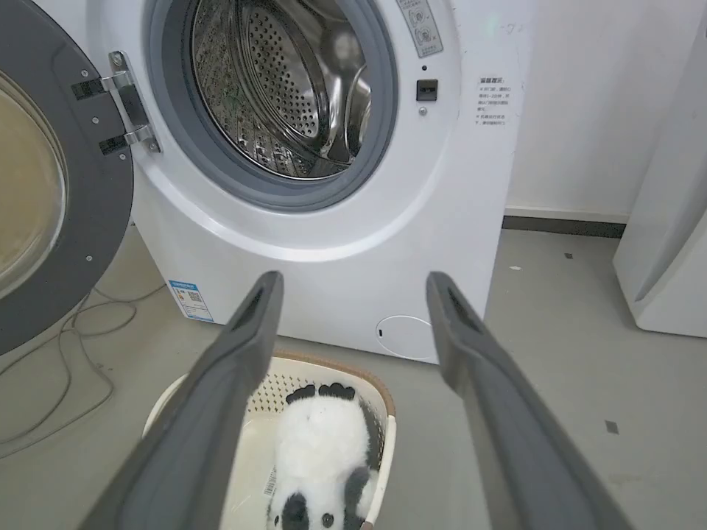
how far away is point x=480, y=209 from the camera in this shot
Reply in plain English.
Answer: From where the picture was taken, point x=480, y=209 is about 43.7 centimeters away.
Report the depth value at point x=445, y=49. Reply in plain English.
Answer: The distance from the camera to point x=445, y=49 is 36.0 centimeters.
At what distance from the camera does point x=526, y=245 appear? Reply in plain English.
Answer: From the look of it, point x=526, y=245 is 94.1 centimeters from the camera.
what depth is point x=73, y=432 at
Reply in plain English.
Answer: Point x=73, y=432 lies at roughly 63.5 centimeters from the camera.
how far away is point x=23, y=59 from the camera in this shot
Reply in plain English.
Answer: Point x=23, y=59 is at a depth of 38.2 centimeters.
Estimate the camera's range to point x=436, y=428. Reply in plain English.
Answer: The distance between the lens and point x=436, y=428 is 58.8 centimeters.
